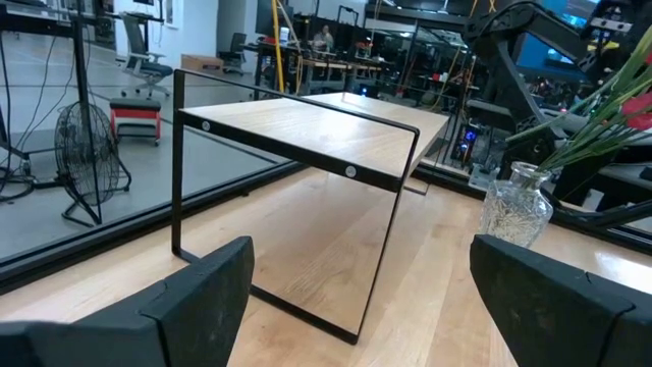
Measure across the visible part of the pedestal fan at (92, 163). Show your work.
Physical size ≈ 31.0 cm
Edge pixels: (58, 167), (119, 160)
Size in the image = √((119 - 58)² + (167 - 160)²) = 61 px
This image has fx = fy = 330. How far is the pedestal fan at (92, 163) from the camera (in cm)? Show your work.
Distance from the camera = focal length · physical size / size in the image = 330 · 31.0 / 61 = 167.7 cm
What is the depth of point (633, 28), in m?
0.417
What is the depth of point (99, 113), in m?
1.709
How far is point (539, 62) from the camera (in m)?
0.934
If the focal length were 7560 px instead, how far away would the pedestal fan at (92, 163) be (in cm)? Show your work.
Distance from the camera = focal length · physical size / size in the image = 7560 · 31.0 / 61 = 3842.0 cm
